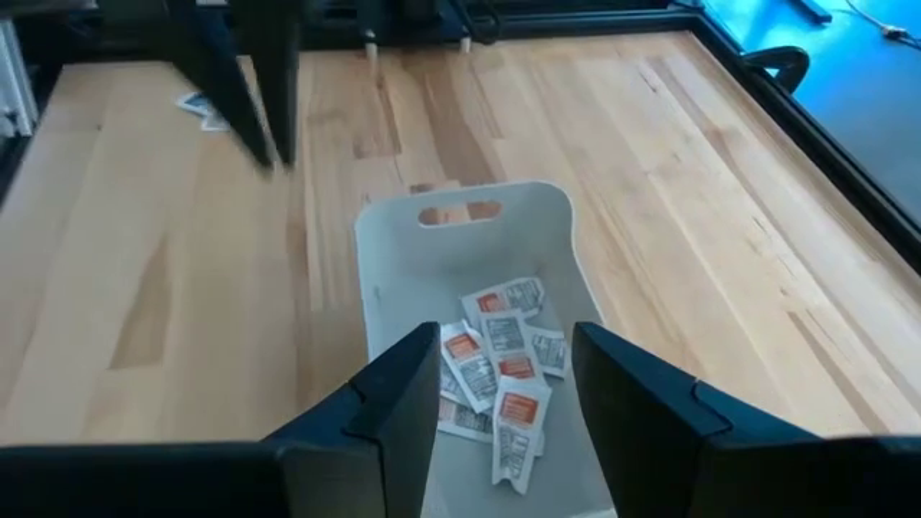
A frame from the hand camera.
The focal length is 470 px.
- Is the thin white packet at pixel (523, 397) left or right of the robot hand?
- right
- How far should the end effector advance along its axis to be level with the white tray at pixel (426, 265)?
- approximately 0.223 meters
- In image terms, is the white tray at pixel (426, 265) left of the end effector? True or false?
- true
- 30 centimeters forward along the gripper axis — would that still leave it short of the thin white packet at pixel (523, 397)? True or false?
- false
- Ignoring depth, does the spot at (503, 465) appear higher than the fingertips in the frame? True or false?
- false
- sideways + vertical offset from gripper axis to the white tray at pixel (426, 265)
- left 0.043 meters; down 0.070 meters
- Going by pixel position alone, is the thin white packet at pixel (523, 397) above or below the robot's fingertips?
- below
